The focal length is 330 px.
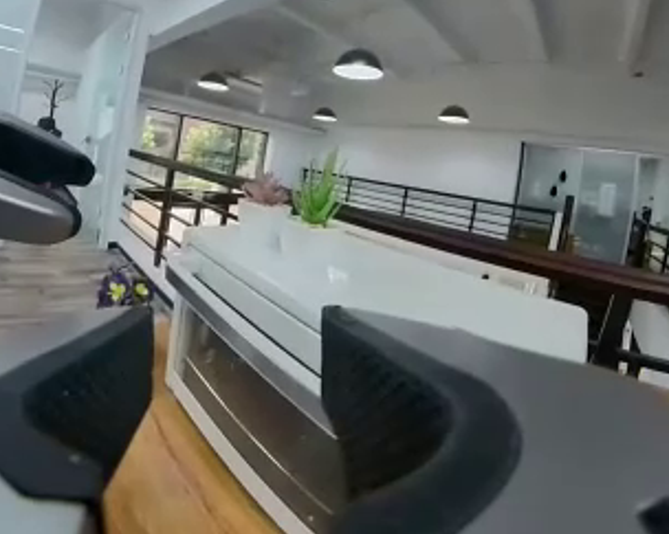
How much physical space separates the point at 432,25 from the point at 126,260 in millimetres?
4625

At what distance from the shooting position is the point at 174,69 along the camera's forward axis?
4.305m

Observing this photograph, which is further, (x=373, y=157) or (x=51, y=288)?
(x=373, y=157)

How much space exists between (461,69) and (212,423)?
612.4 centimetres

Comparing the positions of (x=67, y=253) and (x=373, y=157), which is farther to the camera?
(x=373, y=157)

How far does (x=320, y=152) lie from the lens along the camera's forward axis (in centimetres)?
650.3

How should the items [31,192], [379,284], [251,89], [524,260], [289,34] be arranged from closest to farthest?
1. [31,192]
2. [379,284]
3. [524,260]
4. [289,34]
5. [251,89]

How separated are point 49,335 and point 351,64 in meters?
3.330

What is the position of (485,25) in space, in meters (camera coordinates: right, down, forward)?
(2.179, -2.890, 3.580)

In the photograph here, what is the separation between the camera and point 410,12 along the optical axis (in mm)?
3352

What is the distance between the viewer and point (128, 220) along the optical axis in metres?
3.190

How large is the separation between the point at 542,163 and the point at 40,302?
6817mm

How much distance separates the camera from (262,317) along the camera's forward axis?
1.030ft

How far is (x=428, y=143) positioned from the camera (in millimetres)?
5890

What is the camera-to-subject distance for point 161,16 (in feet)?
6.843

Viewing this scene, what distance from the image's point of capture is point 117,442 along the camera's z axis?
7.7cm

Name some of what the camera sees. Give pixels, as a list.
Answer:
- door (262, 414)

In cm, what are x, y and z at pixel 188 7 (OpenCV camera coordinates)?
(-105.7, -196.3, 184.1)
